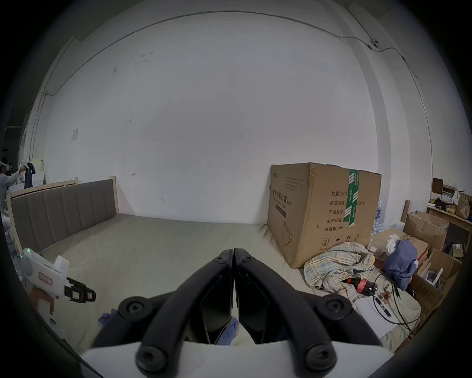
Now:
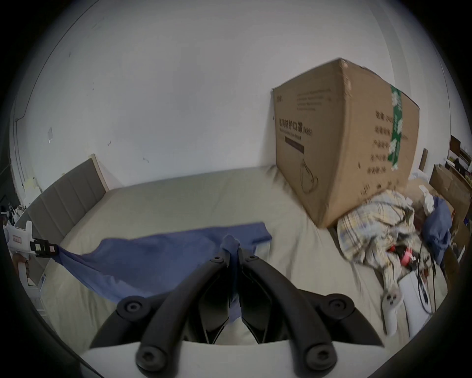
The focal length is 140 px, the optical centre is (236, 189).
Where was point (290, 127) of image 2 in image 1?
[279, 198]
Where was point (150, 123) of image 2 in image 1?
[174, 171]
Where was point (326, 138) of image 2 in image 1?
[298, 209]
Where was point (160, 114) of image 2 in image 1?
[184, 167]
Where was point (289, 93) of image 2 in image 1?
[281, 173]
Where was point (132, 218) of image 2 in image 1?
[149, 243]
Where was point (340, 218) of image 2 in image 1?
[306, 261]
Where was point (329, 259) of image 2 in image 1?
[295, 285]
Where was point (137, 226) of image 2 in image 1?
[153, 249]
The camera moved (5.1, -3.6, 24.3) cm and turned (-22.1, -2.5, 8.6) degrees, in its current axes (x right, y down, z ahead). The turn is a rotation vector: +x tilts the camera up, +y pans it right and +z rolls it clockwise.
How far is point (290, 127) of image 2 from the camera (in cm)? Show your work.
In image 1: (279, 198)
Lens distortion: too large to triangulate
Estimated depth ≈ 55.6 cm
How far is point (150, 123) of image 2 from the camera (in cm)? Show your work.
In image 1: (174, 171)
Lens distortion: too large to triangulate
Estimated depth ≈ 75.0 cm
